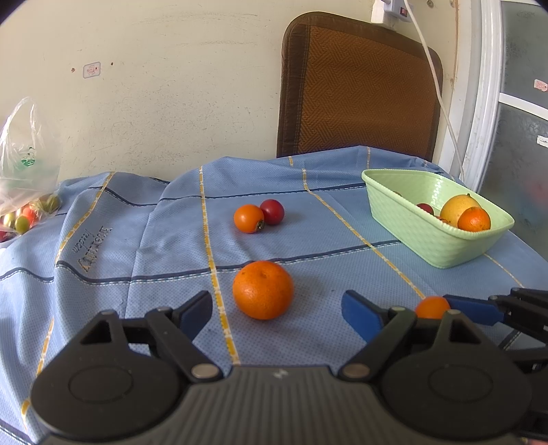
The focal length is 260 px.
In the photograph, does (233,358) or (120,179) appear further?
(120,179)

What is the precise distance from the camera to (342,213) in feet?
1.01

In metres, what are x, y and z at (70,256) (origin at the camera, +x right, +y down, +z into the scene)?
(-0.186, 0.019, 0.169)

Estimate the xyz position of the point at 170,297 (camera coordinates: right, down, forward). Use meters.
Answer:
(-0.081, 0.046, 0.172)

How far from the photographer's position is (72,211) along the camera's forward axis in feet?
0.73

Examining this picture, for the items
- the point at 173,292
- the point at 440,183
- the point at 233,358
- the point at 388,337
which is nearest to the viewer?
the point at 388,337

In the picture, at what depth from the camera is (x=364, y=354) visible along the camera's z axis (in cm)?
6.5

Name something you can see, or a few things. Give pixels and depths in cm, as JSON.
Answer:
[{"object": "large orange", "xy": [263, 289], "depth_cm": 15.0}, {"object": "small orange persimmon", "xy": [249, 218], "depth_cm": 24.2}, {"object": "red fruit", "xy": [272, 211], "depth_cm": 26.3}]

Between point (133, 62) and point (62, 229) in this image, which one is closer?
point (62, 229)

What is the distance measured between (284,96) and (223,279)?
30.7cm

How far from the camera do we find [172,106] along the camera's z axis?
0.34 m

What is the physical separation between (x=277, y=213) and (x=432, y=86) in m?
0.46

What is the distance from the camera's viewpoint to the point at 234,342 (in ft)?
0.48

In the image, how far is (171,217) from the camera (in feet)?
0.91

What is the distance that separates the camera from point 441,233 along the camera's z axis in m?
0.19

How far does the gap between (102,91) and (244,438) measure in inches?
17.89

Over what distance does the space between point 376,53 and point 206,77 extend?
29.1cm

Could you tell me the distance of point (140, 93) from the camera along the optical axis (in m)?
0.31
